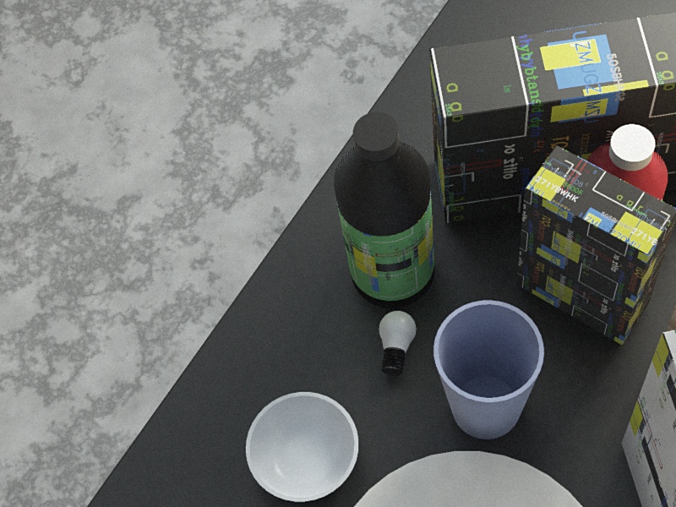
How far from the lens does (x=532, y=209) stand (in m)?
0.86

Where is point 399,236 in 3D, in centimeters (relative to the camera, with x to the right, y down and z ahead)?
(4.3, -1.2, 87.2)

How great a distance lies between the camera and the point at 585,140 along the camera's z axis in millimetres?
918

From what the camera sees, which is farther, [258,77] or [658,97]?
[258,77]

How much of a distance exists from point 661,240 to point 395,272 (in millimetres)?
200

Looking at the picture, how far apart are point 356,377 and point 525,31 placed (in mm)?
353

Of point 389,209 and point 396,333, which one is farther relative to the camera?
point 396,333

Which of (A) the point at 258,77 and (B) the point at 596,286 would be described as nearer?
(B) the point at 596,286

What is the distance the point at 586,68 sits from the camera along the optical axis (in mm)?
875

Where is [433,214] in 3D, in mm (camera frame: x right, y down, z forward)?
(79, -32, 1015)

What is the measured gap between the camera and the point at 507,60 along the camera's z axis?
34.80 inches

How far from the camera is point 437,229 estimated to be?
39.71 inches

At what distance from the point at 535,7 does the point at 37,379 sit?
1.11 m

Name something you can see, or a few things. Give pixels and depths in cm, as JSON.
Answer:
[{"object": "cup", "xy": [487, 365], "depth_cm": 92.9}, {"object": "bulb", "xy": [395, 340], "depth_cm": 94.2}]

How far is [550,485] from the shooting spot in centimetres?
88.3

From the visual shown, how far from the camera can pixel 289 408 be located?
0.93m

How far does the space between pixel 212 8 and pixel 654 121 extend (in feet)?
4.62

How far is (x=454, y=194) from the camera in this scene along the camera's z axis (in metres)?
0.97
